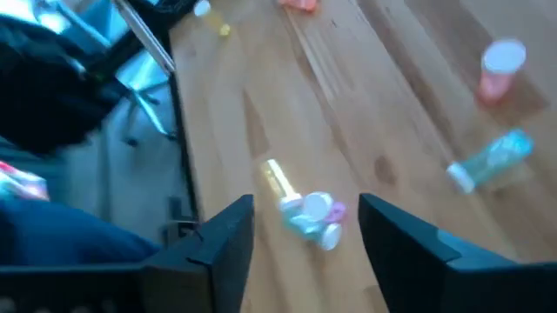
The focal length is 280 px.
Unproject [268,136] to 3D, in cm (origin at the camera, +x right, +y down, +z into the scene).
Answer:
(-2.2, -2.9, 38.2)

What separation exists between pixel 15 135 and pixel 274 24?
123.3 cm

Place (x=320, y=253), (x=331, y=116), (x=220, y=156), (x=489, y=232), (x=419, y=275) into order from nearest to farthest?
(x=419, y=275) → (x=489, y=232) → (x=320, y=253) → (x=331, y=116) → (x=220, y=156)

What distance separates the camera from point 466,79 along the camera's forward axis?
283 millimetres

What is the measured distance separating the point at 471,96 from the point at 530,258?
5.99 inches

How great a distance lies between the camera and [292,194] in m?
0.336

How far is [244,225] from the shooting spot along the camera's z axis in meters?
0.086

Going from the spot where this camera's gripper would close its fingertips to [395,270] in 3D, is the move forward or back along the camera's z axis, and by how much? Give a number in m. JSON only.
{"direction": "back", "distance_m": 0.029}

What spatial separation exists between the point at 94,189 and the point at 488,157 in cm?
219.5

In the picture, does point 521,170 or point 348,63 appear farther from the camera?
point 348,63

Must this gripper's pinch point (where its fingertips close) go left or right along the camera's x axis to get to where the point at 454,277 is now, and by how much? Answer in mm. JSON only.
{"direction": "right", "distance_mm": 24}

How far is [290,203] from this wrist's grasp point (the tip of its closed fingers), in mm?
218

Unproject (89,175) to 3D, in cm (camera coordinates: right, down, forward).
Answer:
(-136.8, 12.2, 196.0)

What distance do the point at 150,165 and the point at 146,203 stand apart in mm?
224

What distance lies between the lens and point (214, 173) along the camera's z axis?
1.346ft

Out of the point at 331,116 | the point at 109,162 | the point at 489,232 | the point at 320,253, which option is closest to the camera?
the point at 489,232

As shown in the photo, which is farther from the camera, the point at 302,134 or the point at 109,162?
the point at 109,162

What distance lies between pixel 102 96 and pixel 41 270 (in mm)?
1376

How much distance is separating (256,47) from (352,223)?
29.8 centimetres

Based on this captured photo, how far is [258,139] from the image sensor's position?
0.389 m

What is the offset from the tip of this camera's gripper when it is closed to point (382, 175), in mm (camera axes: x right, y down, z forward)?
(93, 0, 190)

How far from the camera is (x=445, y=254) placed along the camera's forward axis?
2.48 inches

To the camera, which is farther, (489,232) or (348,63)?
(348,63)

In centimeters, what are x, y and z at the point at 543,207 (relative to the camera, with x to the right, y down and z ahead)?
(21.4, 4.1, 23.2)

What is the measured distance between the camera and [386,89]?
1.050 ft

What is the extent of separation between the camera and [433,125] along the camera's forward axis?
0.942 ft

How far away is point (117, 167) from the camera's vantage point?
71.65 inches
